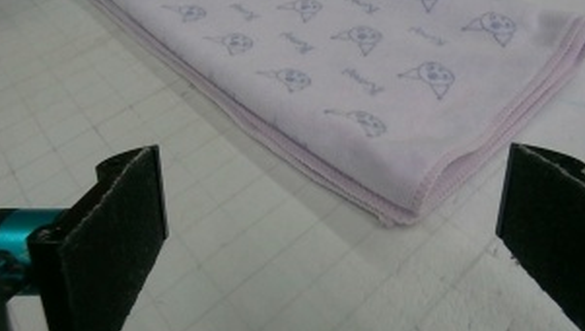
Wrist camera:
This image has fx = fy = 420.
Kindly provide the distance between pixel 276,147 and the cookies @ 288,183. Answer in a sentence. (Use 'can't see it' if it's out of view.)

can't see it

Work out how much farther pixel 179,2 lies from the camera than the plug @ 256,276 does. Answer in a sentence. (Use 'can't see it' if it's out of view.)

can't see it

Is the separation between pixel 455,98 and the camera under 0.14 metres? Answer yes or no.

no

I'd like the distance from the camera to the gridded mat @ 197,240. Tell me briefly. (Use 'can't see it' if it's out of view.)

0.190 metres, roughly.

